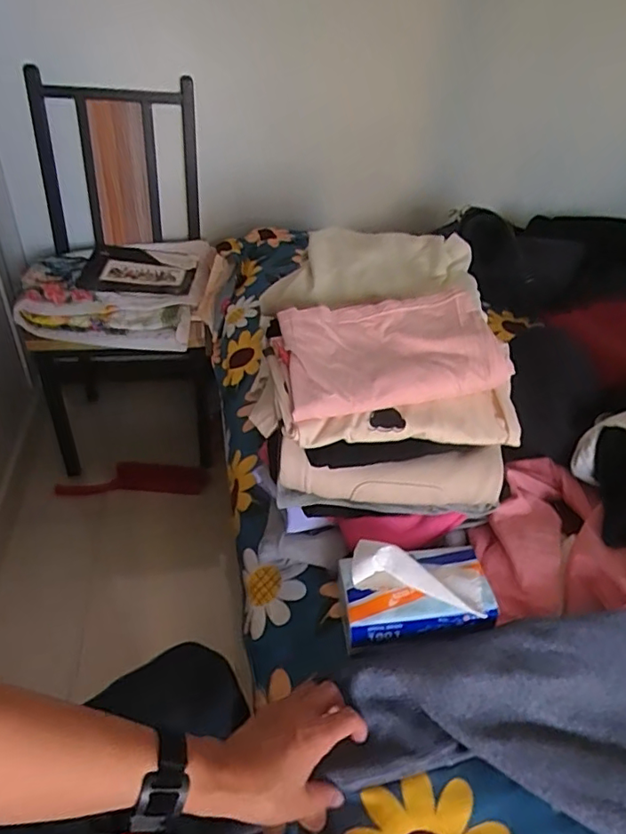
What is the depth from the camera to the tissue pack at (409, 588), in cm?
59.1
